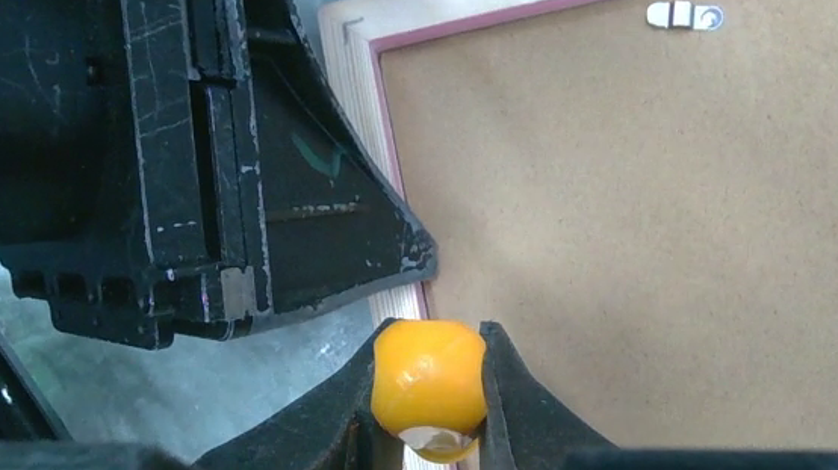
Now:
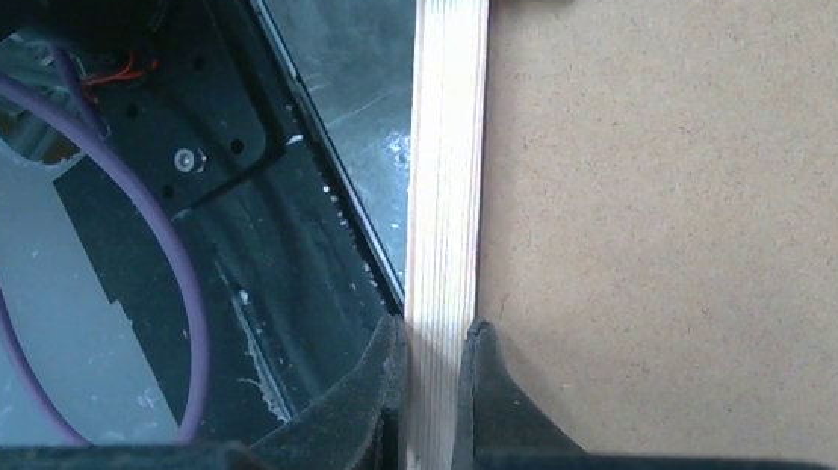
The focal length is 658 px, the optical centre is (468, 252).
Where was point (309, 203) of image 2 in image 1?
out of view
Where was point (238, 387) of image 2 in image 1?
out of view
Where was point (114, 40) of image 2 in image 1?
out of view
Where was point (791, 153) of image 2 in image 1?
out of view
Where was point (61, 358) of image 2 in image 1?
out of view
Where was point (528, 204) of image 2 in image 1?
out of view
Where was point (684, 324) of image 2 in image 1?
out of view
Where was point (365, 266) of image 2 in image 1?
out of view
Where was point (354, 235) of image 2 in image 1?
out of view
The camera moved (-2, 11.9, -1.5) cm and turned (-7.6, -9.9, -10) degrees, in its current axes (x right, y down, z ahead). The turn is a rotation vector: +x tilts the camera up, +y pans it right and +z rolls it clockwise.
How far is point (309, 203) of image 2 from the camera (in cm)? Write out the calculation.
Match in image 1: out of view, so can't triangulate
Estimated depth ≈ 27.5 cm
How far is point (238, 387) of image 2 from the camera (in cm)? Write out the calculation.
Match in image 1: out of view, so can't triangulate
Estimated depth ≈ 28.3 cm
